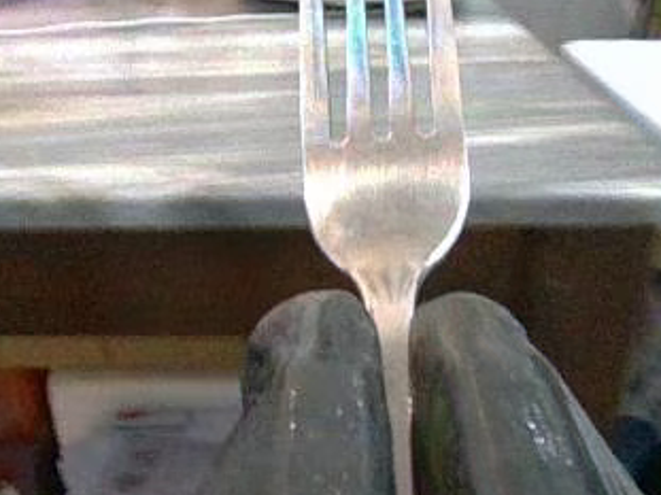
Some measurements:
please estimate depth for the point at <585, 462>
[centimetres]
Approx. 6.6 cm
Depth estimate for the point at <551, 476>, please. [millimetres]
Approx. 64 mm
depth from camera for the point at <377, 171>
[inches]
Approx. 4.7 in
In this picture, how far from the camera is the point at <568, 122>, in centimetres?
Approx. 47.2 cm
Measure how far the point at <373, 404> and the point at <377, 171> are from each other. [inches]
Approx. 2.1 in
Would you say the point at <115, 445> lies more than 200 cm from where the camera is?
No
